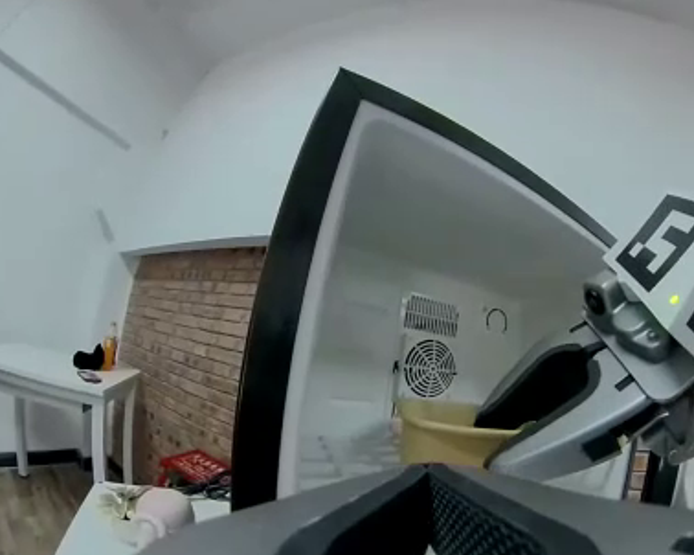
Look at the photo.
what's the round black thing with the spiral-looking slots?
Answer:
It's a fan grille on the back wall inside the open white compartment.
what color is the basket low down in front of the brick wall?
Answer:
The basket is red.
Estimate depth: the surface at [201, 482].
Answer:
Somewhere near 44.2 centimeters.
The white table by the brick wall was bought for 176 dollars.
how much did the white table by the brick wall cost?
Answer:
176 dollars
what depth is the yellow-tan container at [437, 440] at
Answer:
Estimated at 14.1 centimeters.
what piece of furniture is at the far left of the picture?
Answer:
a white table
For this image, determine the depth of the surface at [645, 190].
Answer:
About 49.7 centimeters.
